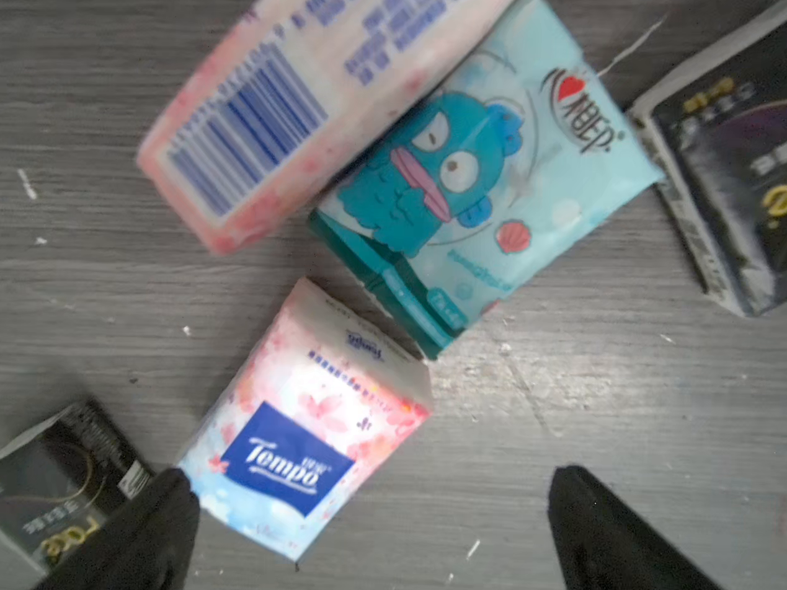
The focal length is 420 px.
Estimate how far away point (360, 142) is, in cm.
8.0
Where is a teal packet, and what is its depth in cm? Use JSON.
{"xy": [467, 176], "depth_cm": 9.8}
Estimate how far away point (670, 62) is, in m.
0.115
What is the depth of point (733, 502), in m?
0.152
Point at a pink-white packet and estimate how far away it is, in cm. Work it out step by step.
Location: (307, 446)
Endpoints: (233, 529), (377, 328)
Apparent size = √((377 − 233)² + (529 − 328)²) = 247 px
Physical size ≈ 7.7 cm
Distance = focal length × physical size / apparent size = 420 × 7.7 / 247 = 13.1 cm
